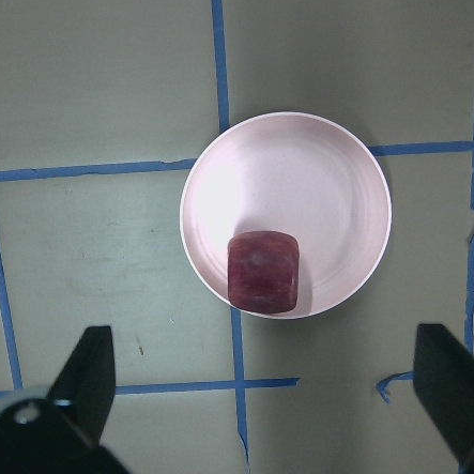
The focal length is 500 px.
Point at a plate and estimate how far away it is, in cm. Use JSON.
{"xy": [290, 173], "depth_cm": 47.9}
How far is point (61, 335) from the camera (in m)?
0.525
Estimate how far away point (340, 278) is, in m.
0.491
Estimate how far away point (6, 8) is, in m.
0.455
